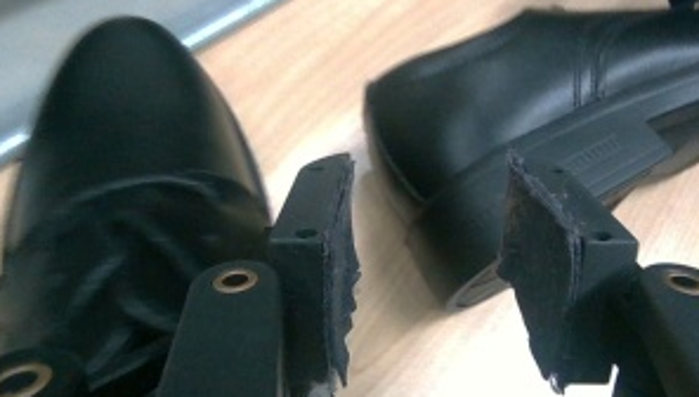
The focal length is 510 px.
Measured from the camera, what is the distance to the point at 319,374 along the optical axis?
0.079 metres

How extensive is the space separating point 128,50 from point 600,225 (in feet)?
0.614

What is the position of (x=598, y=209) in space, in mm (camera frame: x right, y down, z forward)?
(40, 2, 81)

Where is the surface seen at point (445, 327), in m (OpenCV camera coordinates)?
(0.042, 0.055, 0.221)

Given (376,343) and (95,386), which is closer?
(95,386)

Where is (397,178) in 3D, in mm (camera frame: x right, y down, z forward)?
(19, -8, 200)

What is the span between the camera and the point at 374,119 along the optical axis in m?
0.212

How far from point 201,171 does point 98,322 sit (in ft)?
0.202

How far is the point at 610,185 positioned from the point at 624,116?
30mm

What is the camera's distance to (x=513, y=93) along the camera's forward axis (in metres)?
0.195

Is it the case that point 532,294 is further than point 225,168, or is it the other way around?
point 225,168

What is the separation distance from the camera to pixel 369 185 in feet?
0.831

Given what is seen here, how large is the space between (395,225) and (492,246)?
0.077m

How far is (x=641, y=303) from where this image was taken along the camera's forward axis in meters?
0.067

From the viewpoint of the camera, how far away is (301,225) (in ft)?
0.257

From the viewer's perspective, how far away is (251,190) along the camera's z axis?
0.162m

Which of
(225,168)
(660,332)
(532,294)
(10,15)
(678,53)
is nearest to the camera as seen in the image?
(660,332)

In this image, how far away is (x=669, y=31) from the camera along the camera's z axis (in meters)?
0.192

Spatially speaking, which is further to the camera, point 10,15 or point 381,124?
point 10,15

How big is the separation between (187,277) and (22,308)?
0.110ft

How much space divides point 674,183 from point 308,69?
0.694 ft

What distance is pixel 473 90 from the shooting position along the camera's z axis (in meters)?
0.200

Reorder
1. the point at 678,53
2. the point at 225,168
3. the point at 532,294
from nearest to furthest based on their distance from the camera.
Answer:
the point at 532,294, the point at 225,168, the point at 678,53
